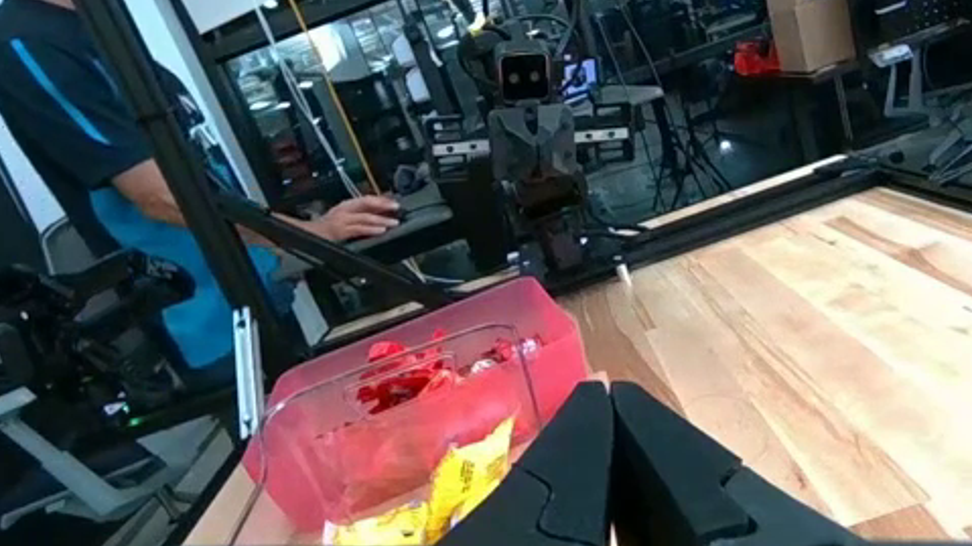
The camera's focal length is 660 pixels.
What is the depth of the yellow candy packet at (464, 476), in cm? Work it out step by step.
True span ≈ 7.5 cm
Edges: (428, 517), (515, 420)
Span in the image = sqrt((515 - 428)^2 + (517 - 420)^2) = 130 px
Depth = focal length * true span / span in the image = 660 * 7.5 / 130 = 38.1 cm
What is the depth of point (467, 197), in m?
1.181
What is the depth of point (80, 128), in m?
0.930
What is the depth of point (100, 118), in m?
0.937
